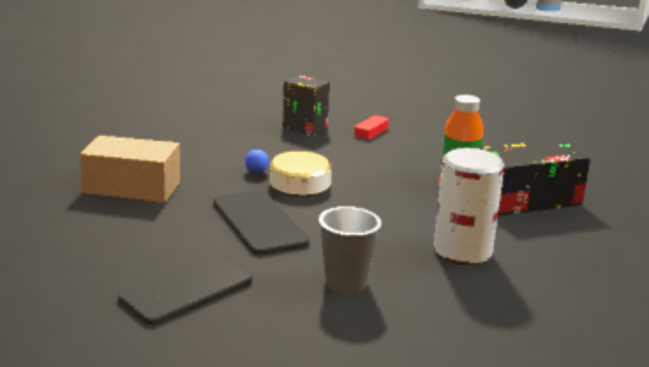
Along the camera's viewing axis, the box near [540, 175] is 112.0 centimeters out.
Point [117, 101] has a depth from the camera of 147.2 centimeters.
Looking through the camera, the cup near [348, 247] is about 89.9 centimeters away.
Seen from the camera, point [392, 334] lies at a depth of 86.7 centimeters.
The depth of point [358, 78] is 164.3 centimeters.
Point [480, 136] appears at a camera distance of 116.3 centimeters.
